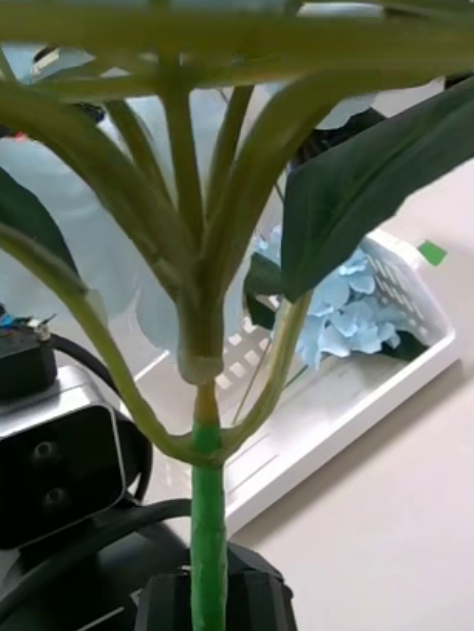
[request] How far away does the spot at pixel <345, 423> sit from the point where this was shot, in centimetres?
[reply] 57.8 centimetres
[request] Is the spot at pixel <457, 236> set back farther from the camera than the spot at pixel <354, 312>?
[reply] yep
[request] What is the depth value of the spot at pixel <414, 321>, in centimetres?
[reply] 64.3 centimetres
